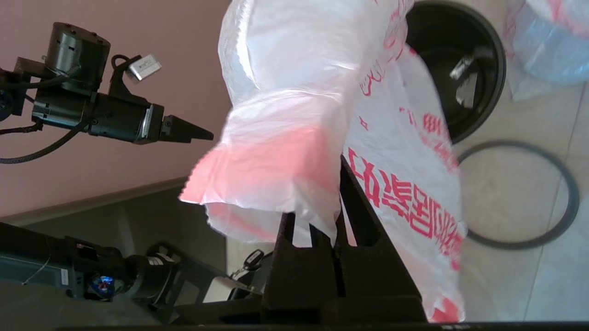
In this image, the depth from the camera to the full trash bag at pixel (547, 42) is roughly 53 centimeters.
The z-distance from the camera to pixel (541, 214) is 64 centimeters.
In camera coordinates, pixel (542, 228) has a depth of 65 centimeters.
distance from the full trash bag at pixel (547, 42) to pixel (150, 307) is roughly 96 centimeters
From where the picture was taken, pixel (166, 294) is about 67 centimeters away.
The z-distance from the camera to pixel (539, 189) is 64 centimeters.
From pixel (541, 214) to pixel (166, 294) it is 85 centimeters.
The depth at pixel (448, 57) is 68 centimeters.
